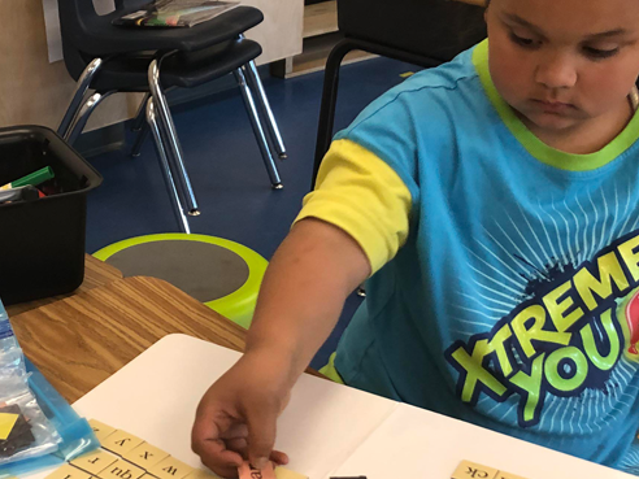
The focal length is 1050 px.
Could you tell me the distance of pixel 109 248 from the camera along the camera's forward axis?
70.7 inches

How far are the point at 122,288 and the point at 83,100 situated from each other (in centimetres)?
168

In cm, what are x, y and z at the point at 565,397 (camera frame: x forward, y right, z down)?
(98, 22, 14)

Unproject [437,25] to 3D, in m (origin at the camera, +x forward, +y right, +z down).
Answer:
(2.11, 0.23, -0.43)

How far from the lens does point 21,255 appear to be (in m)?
0.96

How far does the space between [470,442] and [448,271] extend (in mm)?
190

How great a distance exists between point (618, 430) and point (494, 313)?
0.65 ft

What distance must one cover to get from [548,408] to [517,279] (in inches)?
4.8

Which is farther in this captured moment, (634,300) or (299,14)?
(299,14)

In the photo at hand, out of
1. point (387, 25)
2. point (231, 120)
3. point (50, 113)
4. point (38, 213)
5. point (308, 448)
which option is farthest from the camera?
point (231, 120)

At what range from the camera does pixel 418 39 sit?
2.16 metres

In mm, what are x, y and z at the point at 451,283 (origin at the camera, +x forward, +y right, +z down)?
(935, 114, 38)

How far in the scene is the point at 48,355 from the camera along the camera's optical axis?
89cm

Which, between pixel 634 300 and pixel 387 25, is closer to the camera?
pixel 634 300

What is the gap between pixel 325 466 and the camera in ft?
2.47

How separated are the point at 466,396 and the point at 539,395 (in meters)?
0.06

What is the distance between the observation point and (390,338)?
3.33 ft

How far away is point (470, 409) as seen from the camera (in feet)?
3.19

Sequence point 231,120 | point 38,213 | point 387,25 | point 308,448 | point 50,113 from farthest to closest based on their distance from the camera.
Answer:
point 231,120, point 50,113, point 387,25, point 38,213, point 308,448

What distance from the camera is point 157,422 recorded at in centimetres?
79

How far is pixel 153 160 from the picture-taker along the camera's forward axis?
3.16m

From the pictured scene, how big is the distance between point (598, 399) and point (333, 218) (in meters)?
0.33

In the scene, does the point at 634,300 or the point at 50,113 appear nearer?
the point at 634,300
